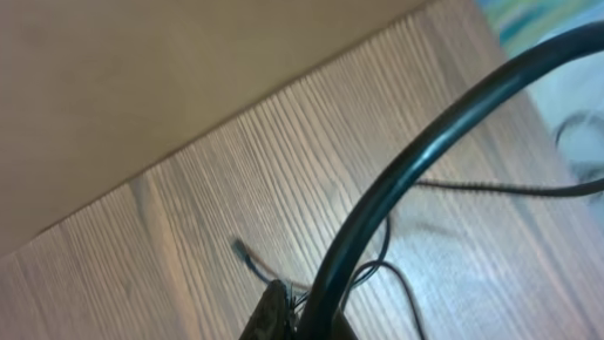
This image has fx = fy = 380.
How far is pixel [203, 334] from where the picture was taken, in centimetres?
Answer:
Looks like 44.1 centimetres.
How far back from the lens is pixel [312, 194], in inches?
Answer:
The camera is 15.6 inches from pixel [312, 194].
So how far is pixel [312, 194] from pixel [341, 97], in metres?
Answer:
About 0.103 metres apart.
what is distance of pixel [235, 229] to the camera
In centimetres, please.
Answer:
Roughly 42.3 centimetres.
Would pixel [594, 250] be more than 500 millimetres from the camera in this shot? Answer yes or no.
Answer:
no
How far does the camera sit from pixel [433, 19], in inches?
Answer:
13.9 inches from the camera.
